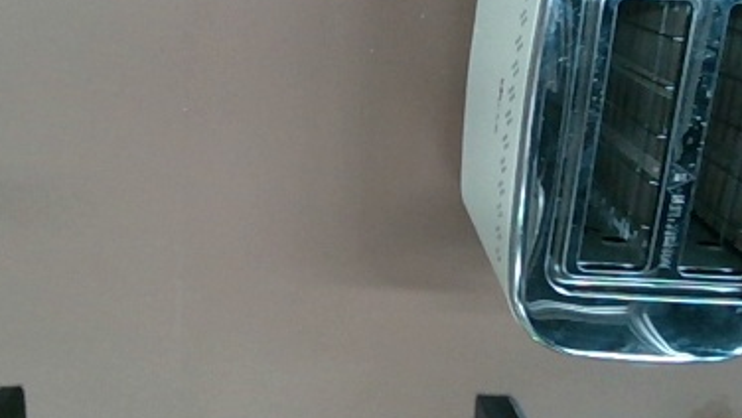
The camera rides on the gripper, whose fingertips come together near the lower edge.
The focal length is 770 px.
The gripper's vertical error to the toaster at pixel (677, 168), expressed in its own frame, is 17 millimeters up.
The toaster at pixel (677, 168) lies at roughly 376 millimeters from the camera.
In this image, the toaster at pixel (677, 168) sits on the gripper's right.
